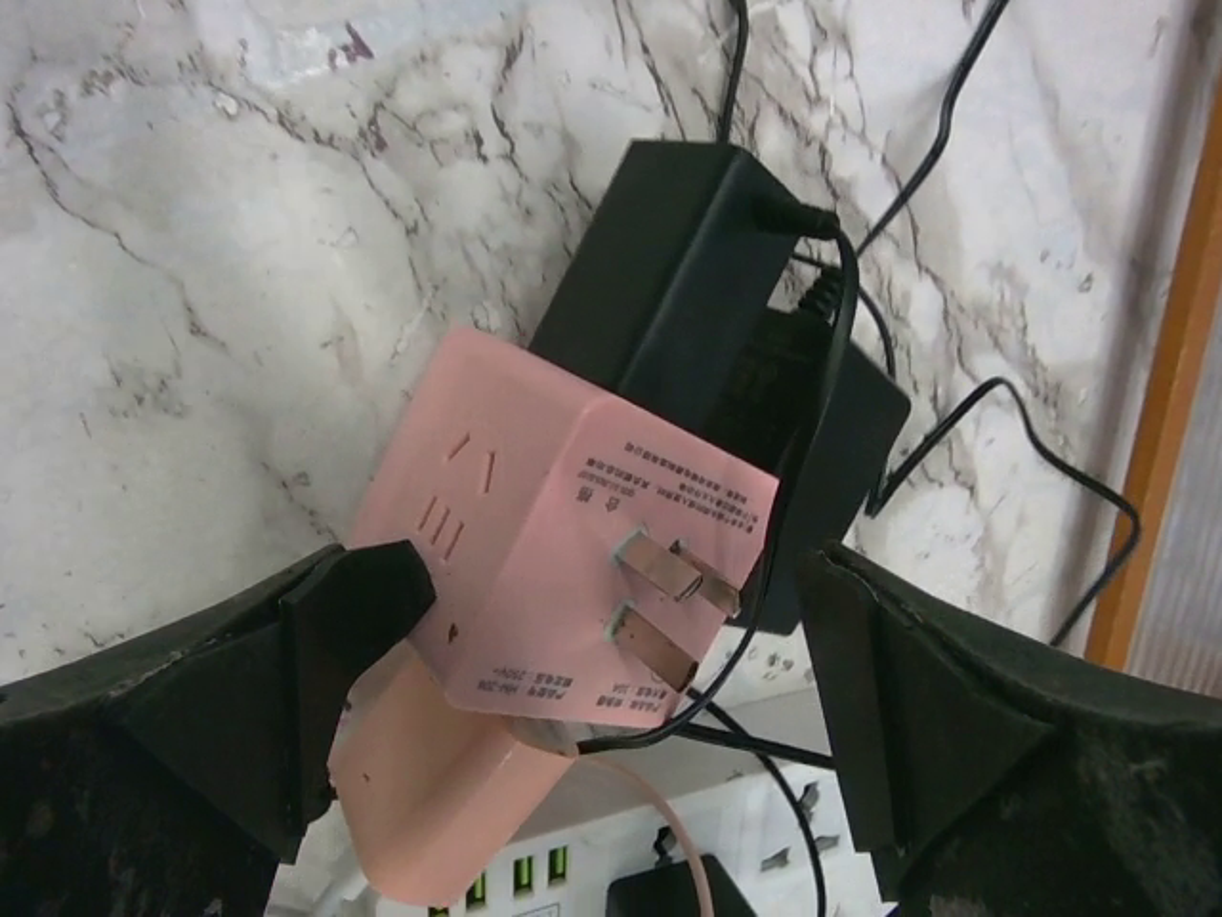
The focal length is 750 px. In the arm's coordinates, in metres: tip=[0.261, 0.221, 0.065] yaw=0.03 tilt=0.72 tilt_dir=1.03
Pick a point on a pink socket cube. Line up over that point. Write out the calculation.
Pink socket cube: pixel (554, 516)
Where the gripper would land: (587, 562)
Offset right in the picture ≈ -0.013 m
Offset up in the picture ≈ 0.018 m
Picture right, in the arm's axes = (cos(yaw), sin(yaw)) = (cos(0.03), sin(0.03)) = (1.000, 0.030)
Picture up, in the arm's axes = (-sin(yaw), cos(yaw)) = (-0.030, 1.000)
Move = offset right × picture right + offset up × picture up = -0.013 × (1.000, 0.030) + 0.018 × (-0.030, 1.000) = (-0.014, 0.018) m
Target = tip + move = (0.261, 0.221) + (-0.014, 0.018) = (0.247, 0.239) m
Distance to move = √((-0.014)² + 0.018²) = 0.023 m
Lined up before the move (within 0.02 m)? 0.023 ≥ 0.02, so no
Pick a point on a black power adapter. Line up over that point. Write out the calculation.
Black power adapter: pixel (707, 325)
Where the gripper would land: (587, 562)
Offset right in the picture ≈ 0.024 m
Offset up in the picture ≈ 0.045 m
Picture right, in the arm's axes = (cos(yaw), sin(yaw)) = (cos(0.03), sin(0.03)) = (1.000, 0.030)
Picture up, in the arm's axes = (-sin(yaw), cos(yaw)) = (-0.030, 1.000)
Move = offset right × picture right + offset up × picture up = 0.024 × (1.000, 0.030) + 0.045 × (-0.030, 1.000) = (0.023, 0.046) m
Target = tip + move = (0.261, 0.221) + (0.023, 0.046) = (0.284, 0.267) m
Distance to move = √(0.023² + 0.046²) = 0.051 m
Lined up before the move (within 0.02 m)? 0.051 ≥ 0.02, so no
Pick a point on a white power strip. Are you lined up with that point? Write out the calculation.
White power strip: pixel (741, 837)
Where the gripper would land: (587, 562)
Offset right in the picture ≈ 0.056 m
Offset up in the picture ≈ -0.110 m
Picture right, in the arm's axes = (cos(yaw), sin(yaw)) = (cos(0.03), sin(0.03)) = (1.000, 0.030)
Picture up, in the arm's axes = (-sin(yaw), cos(yaw)) = (-0.030, 1.000)
Move = offset right × picture right + offset up × picture up = 0.056 × (1.000, 0.030) + (-0.110) × (-0.030, 1.000) = (0.059, -0.108) m
Target = tip + move = (0.261, 0.221) + (0.059, -0.108) = (0.320, 0.113) m
Distance to move = √(0.059² + (-0.108)²) = 0.123 m
Lined up (within 0.02 m)? 0.123 ≥ 0.02, so no
